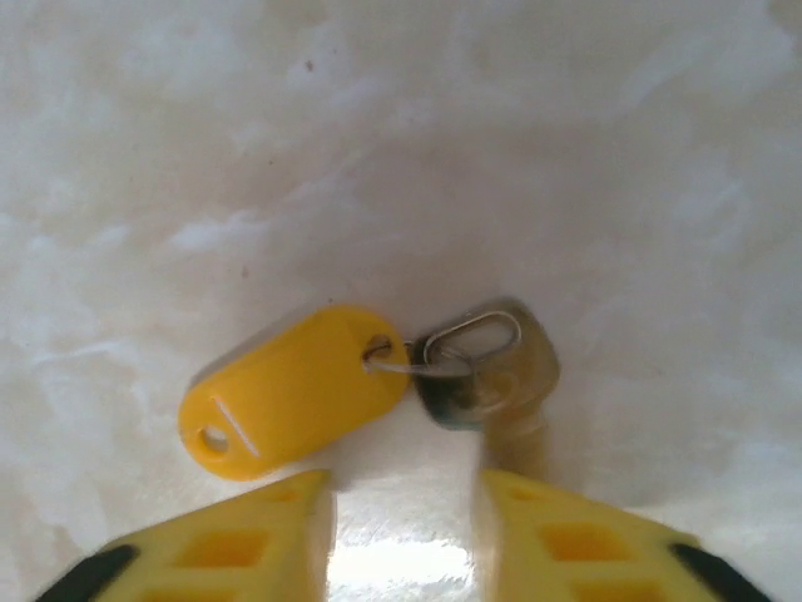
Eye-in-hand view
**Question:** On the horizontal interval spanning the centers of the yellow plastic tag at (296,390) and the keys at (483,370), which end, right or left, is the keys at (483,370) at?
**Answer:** right

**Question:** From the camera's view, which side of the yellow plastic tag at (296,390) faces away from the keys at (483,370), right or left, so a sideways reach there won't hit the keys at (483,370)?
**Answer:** left

